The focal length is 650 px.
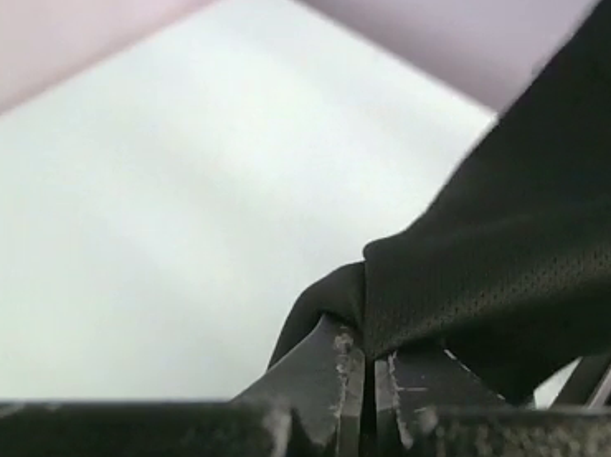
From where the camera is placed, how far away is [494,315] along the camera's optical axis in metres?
0.113

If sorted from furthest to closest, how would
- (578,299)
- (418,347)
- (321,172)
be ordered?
(321,172) > (578,299) > (418,347)

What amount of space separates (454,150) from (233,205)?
0.921ft

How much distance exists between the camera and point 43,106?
0.826m

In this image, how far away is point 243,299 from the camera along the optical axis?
65.8cm

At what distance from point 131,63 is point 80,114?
111 mm

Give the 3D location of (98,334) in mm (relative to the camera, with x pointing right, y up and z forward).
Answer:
(-194, -99, 634)

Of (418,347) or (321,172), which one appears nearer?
(418,347)

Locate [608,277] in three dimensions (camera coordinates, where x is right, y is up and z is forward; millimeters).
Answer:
(60, -10, 121)

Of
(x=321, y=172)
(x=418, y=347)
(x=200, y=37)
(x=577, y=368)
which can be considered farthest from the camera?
(x=200, y=37)

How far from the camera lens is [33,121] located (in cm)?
81.0

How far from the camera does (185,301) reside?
65.7 centimetres

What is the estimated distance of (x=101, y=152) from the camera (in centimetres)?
77.8

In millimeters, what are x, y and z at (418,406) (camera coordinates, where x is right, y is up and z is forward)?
(14, -21, 77)

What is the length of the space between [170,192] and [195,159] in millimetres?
57

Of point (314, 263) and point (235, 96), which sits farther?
point (235, 96)

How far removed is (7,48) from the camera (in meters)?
0.789

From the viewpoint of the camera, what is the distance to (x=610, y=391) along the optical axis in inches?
22.92

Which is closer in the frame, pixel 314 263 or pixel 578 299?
pixel 578 299

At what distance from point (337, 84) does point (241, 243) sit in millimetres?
286

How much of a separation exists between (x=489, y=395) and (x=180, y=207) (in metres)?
0.670

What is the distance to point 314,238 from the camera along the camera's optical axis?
2.306 feet

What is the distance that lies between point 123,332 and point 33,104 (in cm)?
35.5
